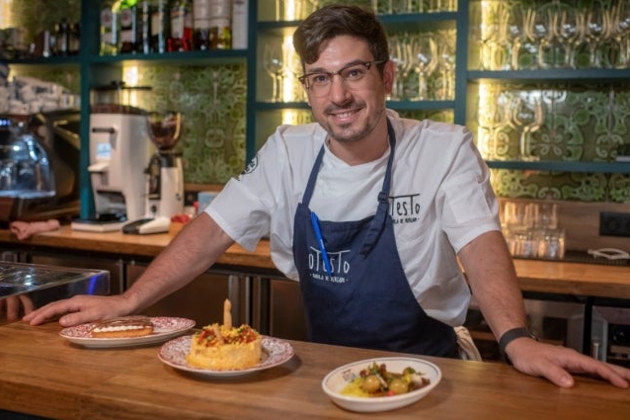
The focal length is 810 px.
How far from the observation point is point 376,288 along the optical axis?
6.96ft

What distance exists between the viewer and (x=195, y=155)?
4.48 m

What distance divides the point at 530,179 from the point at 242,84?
5.18 feet

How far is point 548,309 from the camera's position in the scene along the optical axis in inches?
116

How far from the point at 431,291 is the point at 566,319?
102 cm

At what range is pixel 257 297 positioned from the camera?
3.34 meters

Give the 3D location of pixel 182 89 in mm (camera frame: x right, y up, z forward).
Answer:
(-728, 661, 4462)

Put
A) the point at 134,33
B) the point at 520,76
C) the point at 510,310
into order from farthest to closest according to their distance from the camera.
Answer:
the point at 134,33
the point at 520,76
the point at 510,310

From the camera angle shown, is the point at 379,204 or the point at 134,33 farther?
the point at 134,33

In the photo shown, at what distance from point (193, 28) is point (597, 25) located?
6.34 ft

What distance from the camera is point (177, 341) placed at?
1.70 meters

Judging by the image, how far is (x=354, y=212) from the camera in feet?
7.17

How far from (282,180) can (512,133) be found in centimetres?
184

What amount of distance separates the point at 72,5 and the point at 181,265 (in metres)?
3.06

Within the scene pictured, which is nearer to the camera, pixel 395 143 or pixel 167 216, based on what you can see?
pixel 395 143

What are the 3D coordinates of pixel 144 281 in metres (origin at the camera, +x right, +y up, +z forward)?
(-0.44, -0.18, 2.11)

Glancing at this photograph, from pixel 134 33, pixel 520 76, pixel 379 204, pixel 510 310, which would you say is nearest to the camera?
pixel 510 310

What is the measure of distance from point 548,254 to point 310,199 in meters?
1.48

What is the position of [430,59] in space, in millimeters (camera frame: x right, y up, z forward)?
(517, 674, 3658)

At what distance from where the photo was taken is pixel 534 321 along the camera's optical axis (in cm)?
297

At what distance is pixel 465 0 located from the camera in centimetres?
345

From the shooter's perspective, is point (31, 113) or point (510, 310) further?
point (31, 113)

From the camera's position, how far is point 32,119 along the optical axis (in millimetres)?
3957
